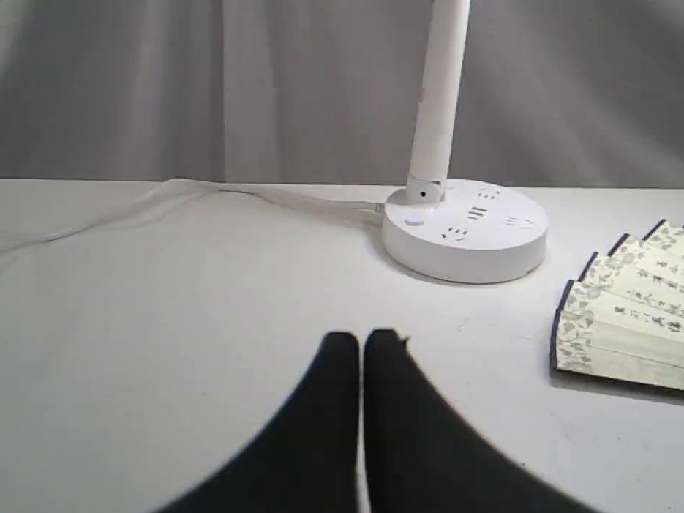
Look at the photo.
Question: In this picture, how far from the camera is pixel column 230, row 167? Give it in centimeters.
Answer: Around 137.4 cm.

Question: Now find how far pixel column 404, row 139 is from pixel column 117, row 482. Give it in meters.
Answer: Around 1.055 m.

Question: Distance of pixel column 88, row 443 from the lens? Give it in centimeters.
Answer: Around 37.9 cm.

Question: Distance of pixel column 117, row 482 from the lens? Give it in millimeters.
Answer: Around 356 mm.

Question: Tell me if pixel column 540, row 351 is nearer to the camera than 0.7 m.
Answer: Yes.

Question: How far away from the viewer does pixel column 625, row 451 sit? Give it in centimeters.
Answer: Around 38.0 cm.

